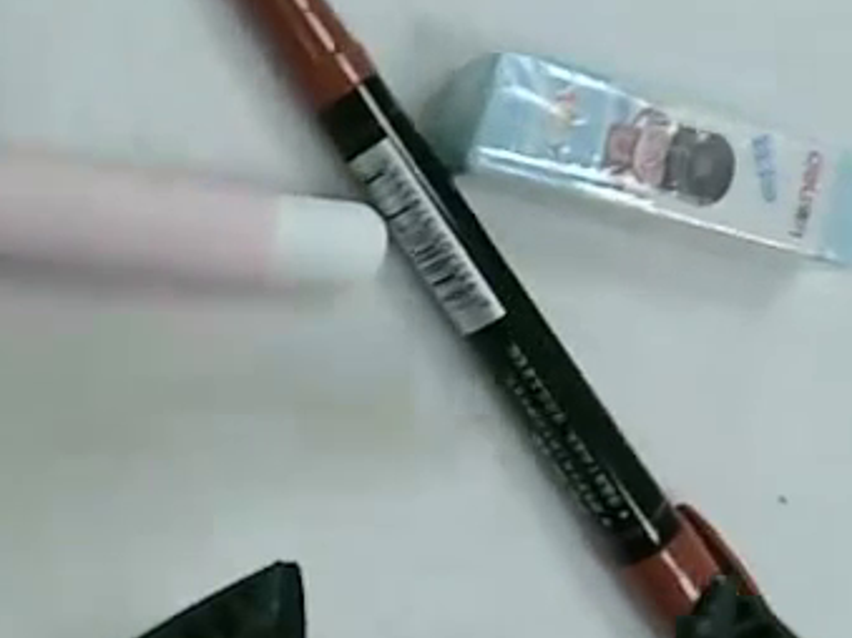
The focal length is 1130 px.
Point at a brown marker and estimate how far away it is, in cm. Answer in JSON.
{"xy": [662, 551], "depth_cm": 18.1}
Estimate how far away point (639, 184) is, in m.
0.176
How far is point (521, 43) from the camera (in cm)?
17.5
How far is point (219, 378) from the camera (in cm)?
16.6
